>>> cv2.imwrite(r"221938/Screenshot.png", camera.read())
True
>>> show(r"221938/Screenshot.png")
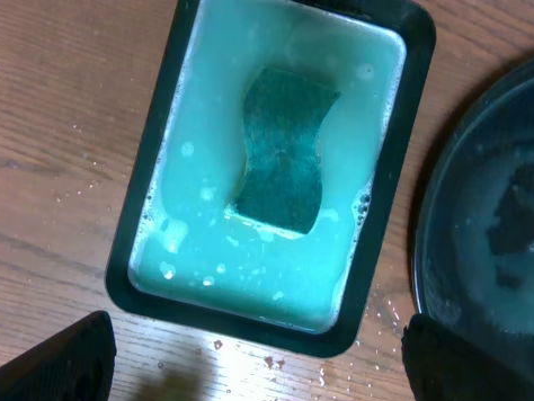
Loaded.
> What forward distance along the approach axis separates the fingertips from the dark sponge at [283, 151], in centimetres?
20.8
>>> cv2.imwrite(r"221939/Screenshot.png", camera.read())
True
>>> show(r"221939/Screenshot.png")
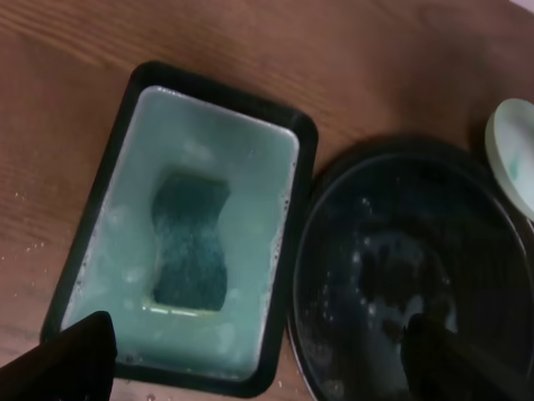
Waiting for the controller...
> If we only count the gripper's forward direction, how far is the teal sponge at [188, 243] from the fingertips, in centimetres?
21.7
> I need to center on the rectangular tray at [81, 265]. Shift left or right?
left
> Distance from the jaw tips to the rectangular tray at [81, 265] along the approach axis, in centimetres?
18.6
